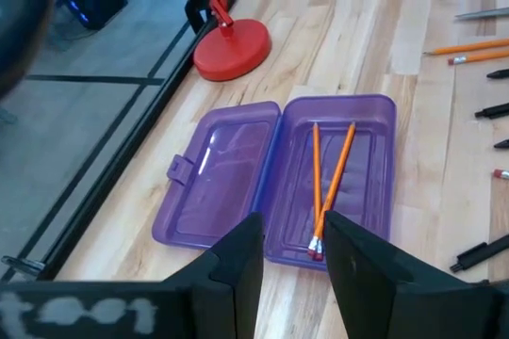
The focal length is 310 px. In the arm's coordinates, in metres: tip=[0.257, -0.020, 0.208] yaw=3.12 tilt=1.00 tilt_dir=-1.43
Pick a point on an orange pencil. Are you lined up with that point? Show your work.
Orange pencil: pixel (342, 161)
Spot straight below the gripper: (337, 328)
Error right in the image ≈ 0.031 m
Error up in the image ≈ 0.180 m
Image right, in the arm's axes = (cos(yaw), sin(yaw)) = (cos(3.12), sin(3.12)) = (-1.000, 0.022)
Image up, in the arm's axes = (-sin(yaw), cos(yaw)) = (-0.022, -1.000)
Move = error right * image right + error up * image up = 0.031 * (-1.000, 0.022) + 0.180 * (-0.022, -1.000) = (-0.035, -0.179) m
Goal = tip + move = (0.257, -0.020) + (-0.035, -0.179) = (0.222, -0.199) m
Length of the move = sqrt((-0.035)^2 + (-0.179)^2) = 0.182 m
Lined up (within 0.02 m)? 0.182 >= 0.02, so no
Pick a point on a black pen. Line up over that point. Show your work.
Black pen: pixel (507, 108)
Spot straight below the gripper: (337, 328)
Error right in the image ≈ 0.221 m
Error up in the image ≈ 0.213 m
Image right, in the arm's axes = (cos(yaw), sin(yaw)) = (cos(3.12), sin(3.12)) = (-1.000, 0.022)
Image up, in the arm's axes = (-sin(yaw), cos(yaw)) = (-0.022, -1.000)
Move = error right * image right + error up * image up = 0.221 * (-1.000, 0.022) + 0.213 * (-0.022, -1.000) = (-0.226, -0.208) m
Goal = tip + move = (0.257, -0.020) + (-0.226, -0.208) = (0.031, -0.228) m
Length of the move = sqrt((-0.226)^2 + (-0.208)^2) = 0.307 m
Lined up to begin with (within 0.02 m)? 0.307 >= 0.02, so no
